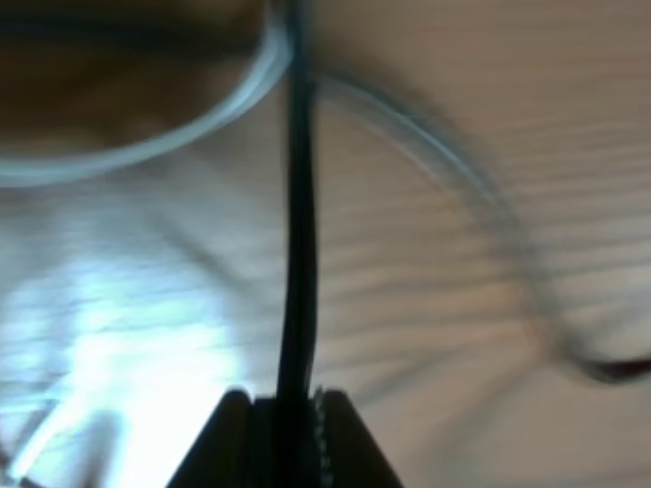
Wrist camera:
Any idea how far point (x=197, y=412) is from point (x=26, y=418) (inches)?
1.6 inches.
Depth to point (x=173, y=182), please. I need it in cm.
13.4 centimetres.
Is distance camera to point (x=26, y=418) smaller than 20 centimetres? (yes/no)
Yes.
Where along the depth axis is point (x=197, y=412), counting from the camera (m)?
0.157 metres.
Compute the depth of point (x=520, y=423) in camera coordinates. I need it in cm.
20.7 centimetres.
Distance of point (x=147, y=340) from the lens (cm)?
14.4 centimetres.
